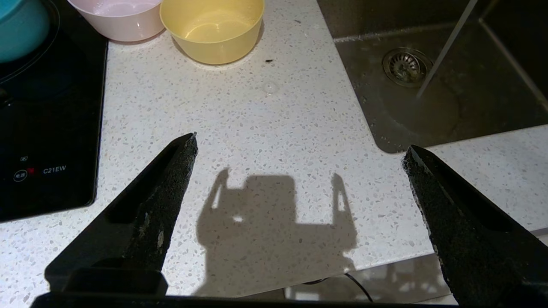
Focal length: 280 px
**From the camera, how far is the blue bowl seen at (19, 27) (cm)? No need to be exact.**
31

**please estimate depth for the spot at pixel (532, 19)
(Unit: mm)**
572

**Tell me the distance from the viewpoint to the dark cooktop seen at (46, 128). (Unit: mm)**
305

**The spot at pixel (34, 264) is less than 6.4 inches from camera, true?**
No

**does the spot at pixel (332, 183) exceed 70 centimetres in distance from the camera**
No

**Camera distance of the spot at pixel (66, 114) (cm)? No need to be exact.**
31

